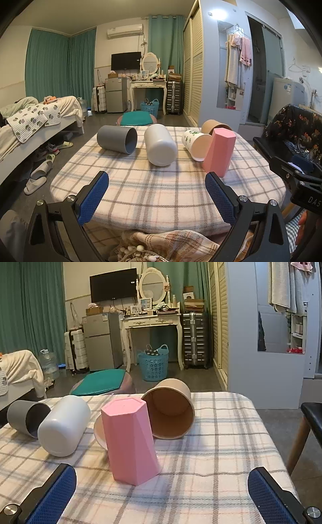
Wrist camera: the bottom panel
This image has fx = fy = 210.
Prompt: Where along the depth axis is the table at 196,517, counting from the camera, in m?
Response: 0.182 meters

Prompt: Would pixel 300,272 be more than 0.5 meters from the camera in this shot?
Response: yes

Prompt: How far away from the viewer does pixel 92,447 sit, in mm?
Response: 318 millimeters

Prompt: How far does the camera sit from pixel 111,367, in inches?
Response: 111.7 inches

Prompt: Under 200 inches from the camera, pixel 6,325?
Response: yes

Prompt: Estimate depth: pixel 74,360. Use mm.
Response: 2852 millimeters

